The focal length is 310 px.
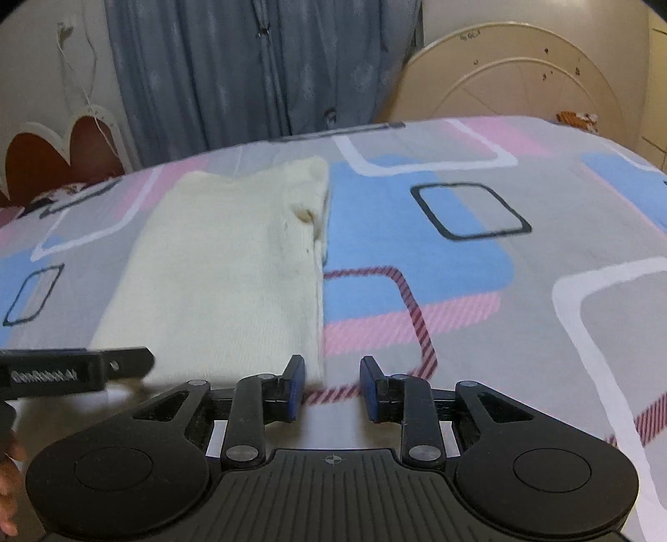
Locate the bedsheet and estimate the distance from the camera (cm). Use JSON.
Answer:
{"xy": [480, 334], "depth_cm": 17.6}

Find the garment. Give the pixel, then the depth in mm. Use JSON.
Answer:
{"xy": [225, 267], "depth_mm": 208}

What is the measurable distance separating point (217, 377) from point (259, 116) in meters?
1.337

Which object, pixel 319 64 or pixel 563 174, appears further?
pixel 319 64

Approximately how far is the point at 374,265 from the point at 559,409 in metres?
0.169

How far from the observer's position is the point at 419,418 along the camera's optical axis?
0.070m

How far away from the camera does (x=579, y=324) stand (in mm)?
165

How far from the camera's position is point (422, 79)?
3.619 feet

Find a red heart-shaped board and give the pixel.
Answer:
(71, 154)

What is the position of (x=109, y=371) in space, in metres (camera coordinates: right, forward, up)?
(-0.132, 0.144, -0.050)

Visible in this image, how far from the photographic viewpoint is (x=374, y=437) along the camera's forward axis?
0.142 m

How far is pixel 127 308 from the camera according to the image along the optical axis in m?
0.187

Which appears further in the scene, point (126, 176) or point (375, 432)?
point (126, 176)

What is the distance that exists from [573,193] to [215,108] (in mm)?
1309

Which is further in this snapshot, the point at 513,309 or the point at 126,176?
the point at 126,176

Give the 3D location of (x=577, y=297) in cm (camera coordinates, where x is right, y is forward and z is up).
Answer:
(19.0, 18.2, -0.8)

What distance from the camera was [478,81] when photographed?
109.2cm

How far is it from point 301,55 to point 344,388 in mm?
1291

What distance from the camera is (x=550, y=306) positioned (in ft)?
0.595

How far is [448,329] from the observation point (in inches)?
7.19
